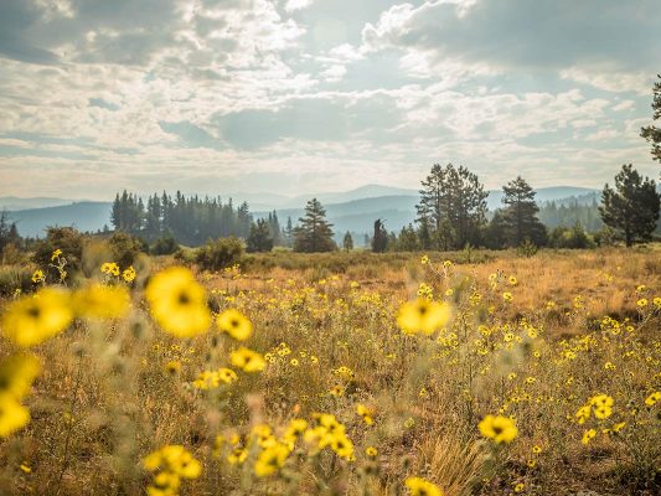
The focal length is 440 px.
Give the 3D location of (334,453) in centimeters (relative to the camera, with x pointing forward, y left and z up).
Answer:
(253, -2, -119)

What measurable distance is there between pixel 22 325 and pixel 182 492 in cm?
171

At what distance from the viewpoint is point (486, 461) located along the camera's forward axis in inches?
111

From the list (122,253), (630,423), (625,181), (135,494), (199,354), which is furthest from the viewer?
(625,181)

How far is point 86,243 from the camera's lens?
11.1 metres

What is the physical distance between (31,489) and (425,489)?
2.13 metres

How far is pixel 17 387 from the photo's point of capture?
1.16m

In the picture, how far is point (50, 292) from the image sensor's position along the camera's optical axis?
1.40 metres

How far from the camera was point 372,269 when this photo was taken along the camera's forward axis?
629 inches

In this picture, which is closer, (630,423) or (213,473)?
(213,473)

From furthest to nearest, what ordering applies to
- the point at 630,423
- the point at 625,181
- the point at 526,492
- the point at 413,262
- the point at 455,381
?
the point at 625,181
the point at 413,262
the point at 455,381
the point at 630,423
the point at 526,492

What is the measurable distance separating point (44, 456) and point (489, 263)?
17.6 metres

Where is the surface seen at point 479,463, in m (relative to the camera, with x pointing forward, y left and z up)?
(2.97, -1.00, -1.45)

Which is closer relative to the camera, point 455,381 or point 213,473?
point 213,473

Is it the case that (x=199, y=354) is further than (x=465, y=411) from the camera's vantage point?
Yes

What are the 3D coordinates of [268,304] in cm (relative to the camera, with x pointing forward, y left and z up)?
(788, 113, -103)

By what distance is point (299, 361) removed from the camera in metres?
4.94

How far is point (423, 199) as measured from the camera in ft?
218

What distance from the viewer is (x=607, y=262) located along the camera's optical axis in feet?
50.8

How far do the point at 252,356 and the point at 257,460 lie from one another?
1.42ft

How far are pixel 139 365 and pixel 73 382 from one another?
1.98 ft

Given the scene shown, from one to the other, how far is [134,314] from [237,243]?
650 inches

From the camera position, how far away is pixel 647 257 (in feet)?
53.8
